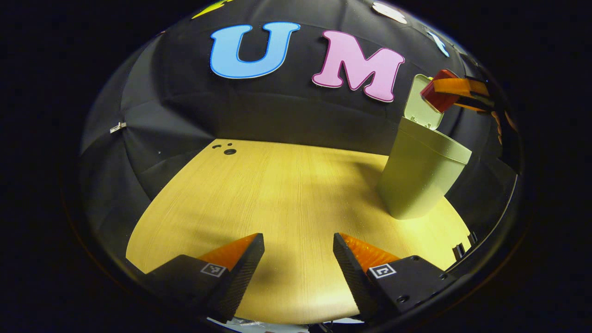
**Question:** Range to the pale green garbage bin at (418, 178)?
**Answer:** The depth of the pale green garbage bin at (418, 178) is 10.4in.

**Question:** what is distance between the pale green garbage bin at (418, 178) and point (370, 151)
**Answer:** distance from the pale green garbage bin at (418, 178) to point (370, 151) is roughly 16.4in

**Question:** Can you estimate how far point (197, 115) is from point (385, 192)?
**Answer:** The distance from point (385, 192) to point (197, 115) is 32.2in.

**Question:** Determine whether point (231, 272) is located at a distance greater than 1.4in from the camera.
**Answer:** Yep

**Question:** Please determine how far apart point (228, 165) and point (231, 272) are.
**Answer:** The distance separating point (228, 165) and point (231, 272) is roughly 18.7in.

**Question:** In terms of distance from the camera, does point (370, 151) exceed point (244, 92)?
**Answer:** Yep

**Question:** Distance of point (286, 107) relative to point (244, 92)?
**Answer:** In the real scene, point (244, 92) and point (286, 107) are separated by 7.2in, point to point.

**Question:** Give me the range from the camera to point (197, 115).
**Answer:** The z-distance from the camera to point (197, 115) is 20.1in.

